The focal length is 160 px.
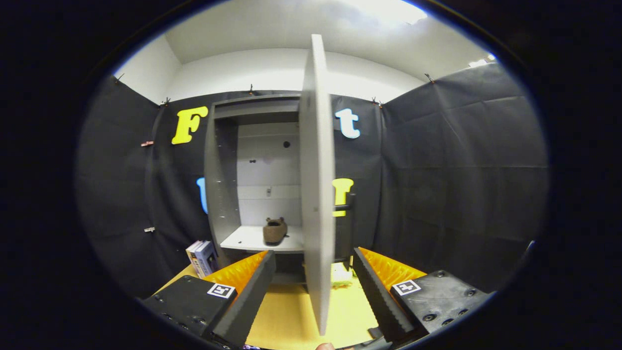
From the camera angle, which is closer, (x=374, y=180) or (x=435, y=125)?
(x=435, y=125)

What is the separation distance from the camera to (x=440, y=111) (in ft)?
2.133

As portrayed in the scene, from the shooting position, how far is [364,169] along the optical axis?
1.137 m

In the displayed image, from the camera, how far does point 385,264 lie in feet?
0.309

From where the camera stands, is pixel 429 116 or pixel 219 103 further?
pixel 429 116

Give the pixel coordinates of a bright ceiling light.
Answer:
[385, 9]

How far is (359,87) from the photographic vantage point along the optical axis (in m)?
1.198

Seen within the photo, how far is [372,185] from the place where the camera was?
3.756 ft

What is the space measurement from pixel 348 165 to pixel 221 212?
86.2cm

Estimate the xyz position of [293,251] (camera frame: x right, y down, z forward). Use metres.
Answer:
(-0.065, 0.308, 0.513)

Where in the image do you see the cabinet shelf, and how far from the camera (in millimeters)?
(250, 240), 569 millimeters

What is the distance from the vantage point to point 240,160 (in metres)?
0.777

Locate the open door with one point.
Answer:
[316,185]

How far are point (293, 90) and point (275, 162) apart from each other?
66.0cm

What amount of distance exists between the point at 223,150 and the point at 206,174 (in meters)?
0.173

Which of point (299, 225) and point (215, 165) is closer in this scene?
point (215, 165)

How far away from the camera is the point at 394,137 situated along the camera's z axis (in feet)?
3.501

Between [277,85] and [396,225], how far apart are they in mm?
1441

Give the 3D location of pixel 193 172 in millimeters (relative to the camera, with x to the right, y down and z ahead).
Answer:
(-756, -32, 862)

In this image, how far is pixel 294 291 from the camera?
557 mm
